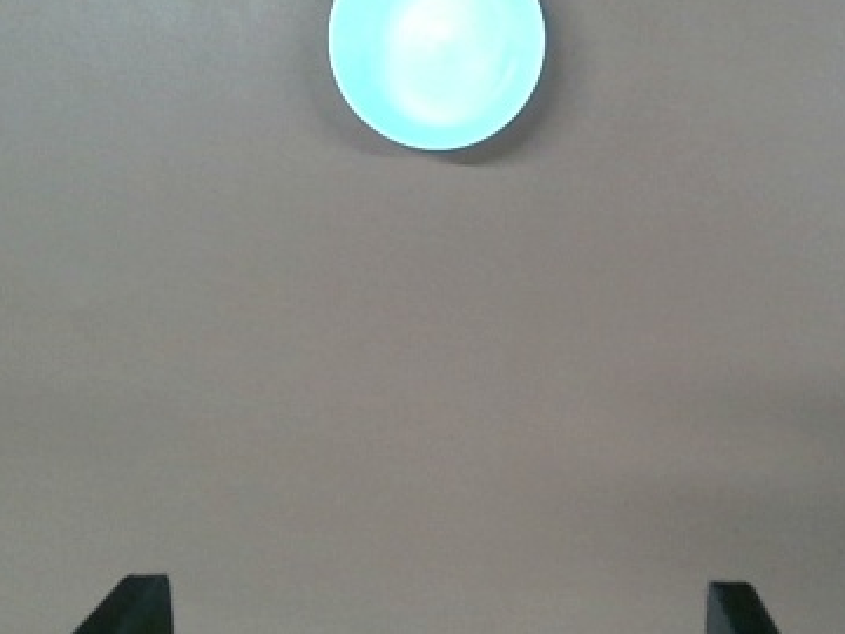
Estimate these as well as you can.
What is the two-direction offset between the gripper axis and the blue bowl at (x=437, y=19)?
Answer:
2.7cm to the left, 16.3cm up
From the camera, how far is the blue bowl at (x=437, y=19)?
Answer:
53.5cm
